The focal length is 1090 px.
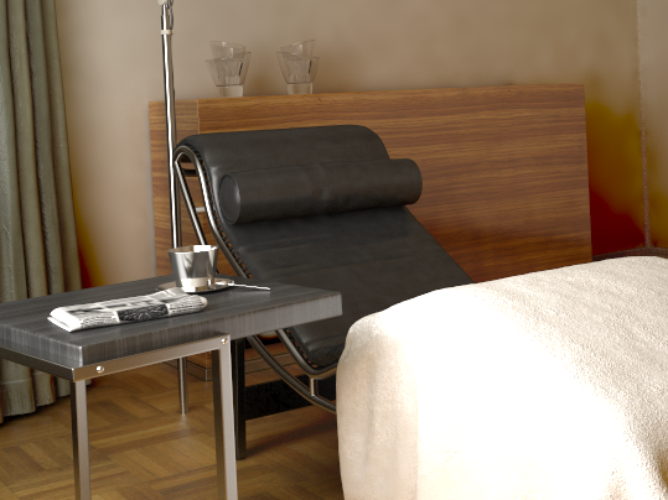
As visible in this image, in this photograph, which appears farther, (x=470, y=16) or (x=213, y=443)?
(x=470, y=16)

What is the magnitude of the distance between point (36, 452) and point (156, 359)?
1344 mm

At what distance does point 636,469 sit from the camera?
1.65 m

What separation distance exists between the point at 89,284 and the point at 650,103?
2.73 metres

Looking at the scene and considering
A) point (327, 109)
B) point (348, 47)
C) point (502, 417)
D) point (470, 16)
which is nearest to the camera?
point (502, 417)

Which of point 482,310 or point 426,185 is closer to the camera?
point 482,310

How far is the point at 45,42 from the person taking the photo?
3.43 metres

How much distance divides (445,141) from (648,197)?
1.60m

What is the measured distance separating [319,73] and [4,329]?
7.96ft

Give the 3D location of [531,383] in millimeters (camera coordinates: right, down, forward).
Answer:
(322, 216, 1808)

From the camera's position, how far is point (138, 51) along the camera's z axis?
3.83 meters

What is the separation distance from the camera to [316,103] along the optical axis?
370 centimetres

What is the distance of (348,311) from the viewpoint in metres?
2.66

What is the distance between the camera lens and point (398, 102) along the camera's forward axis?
12.7 ft

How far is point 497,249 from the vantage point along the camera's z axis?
164 inches

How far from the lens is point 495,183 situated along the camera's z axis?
13.5ft

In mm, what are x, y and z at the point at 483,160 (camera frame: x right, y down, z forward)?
(563, -335, 4093)

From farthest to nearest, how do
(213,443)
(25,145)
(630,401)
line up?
(25,145) → (213,443) → (630,401)

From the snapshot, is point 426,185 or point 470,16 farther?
point 470,16

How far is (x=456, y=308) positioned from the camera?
1.99m

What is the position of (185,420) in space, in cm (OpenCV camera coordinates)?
(-41, 47, 320)

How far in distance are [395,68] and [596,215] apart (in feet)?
4.24

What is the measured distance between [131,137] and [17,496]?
4.93 feet
